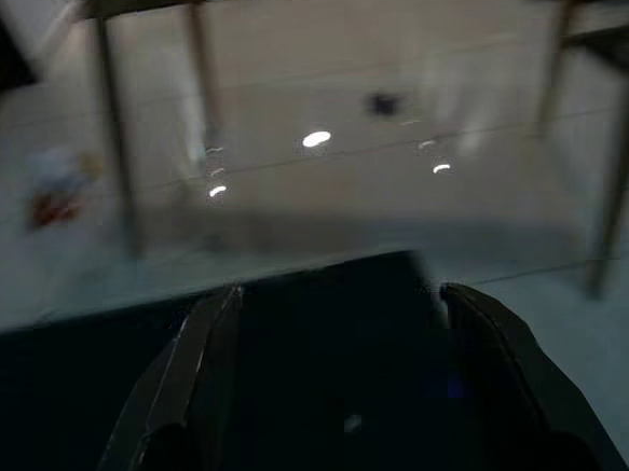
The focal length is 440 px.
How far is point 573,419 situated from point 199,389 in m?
0.059

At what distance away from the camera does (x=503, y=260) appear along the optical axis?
0.939 m

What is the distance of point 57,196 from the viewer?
121.5 cm

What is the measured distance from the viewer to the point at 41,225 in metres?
1.156

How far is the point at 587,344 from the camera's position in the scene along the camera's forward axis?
81.1 cm

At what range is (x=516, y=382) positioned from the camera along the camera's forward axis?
75mm

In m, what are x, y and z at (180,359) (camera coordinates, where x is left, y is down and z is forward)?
(0.024, 0.022, 0.078)

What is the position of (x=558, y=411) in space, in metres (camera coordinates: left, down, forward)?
(-0.038, 0.028, 0.069)

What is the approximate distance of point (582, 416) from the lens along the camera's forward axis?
0.228 ft

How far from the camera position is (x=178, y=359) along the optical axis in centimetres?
7.8

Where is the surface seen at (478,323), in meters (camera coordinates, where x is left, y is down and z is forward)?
(-0.033, 0.018, 0.089)

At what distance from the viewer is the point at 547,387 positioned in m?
0.074

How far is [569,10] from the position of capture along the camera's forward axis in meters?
1.008
